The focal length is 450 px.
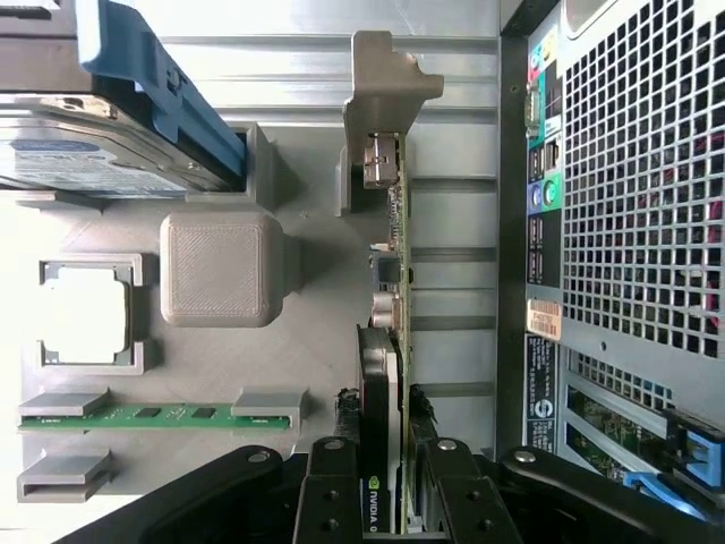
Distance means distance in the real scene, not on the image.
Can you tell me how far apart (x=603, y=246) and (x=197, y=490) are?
161 millimetres

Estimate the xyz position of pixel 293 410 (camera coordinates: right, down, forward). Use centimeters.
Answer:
(-3.5, 6.9, 23.0)

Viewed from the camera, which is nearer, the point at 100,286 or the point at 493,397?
the point at 100,286

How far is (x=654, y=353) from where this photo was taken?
0.469ft

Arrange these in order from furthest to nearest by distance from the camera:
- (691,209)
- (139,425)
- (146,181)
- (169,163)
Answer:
(139,425) > (146,181) > (169,163) > (691,209)

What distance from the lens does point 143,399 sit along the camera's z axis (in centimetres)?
25.1

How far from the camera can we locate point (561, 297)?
0.206m

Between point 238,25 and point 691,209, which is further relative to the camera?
point 238,25

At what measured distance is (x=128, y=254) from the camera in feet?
0.781

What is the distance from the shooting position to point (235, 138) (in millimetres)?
197

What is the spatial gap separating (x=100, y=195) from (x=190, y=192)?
5.8 cm

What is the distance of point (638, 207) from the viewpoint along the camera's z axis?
152 mm

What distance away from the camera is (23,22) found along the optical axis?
0.097 metres

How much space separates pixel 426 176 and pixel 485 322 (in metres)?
0.091

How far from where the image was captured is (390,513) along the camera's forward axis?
0.138 m

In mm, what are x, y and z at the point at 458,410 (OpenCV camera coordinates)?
(57, 79, 262)

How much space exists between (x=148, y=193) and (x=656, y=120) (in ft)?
0.706

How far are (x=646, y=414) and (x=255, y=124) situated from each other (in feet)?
0.648

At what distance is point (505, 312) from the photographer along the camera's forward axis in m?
0.245

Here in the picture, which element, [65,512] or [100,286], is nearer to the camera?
[100,286]

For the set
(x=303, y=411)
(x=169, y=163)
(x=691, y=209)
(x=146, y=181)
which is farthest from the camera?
(x=303, y=411)

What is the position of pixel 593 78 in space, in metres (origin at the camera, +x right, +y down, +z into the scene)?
(0.093, -0.080, 0.178)

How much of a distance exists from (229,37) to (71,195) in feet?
0.398
